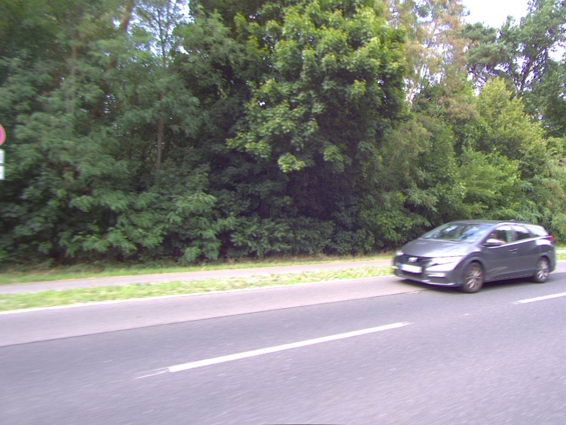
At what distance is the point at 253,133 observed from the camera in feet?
42.3

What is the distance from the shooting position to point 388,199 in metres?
16.8

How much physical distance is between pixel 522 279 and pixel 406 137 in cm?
927

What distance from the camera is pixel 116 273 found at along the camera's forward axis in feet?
31.0

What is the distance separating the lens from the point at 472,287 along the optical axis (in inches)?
277

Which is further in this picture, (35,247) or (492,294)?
(35,247)

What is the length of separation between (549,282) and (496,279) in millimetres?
1592

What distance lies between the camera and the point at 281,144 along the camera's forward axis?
15421 millimetres

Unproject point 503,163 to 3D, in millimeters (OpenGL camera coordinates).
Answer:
(13369, 2864, -20347)

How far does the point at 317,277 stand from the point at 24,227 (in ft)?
29.8

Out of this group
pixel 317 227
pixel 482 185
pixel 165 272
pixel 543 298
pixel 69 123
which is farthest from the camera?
pixel 482 185

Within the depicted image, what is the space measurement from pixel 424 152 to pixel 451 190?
90.5 inches

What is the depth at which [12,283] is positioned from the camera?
315 inches

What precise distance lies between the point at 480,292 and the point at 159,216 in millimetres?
10302

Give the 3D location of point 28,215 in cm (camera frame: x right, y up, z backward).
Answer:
(-766, -10, -1106)

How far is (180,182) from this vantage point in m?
14.1

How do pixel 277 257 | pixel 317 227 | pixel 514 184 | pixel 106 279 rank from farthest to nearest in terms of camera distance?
pixel 514 184 > pixel 317 227 > pixel 277 257 > pixel 106 279

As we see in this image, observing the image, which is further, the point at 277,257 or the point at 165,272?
the point at 277,257

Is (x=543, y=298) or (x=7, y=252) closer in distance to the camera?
(x=543, y=298)

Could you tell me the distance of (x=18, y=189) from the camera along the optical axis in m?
10.9

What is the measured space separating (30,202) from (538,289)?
547 inches

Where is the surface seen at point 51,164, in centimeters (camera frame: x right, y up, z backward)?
(-786, 156, -1243)

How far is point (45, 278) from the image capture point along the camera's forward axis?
860 centimetres
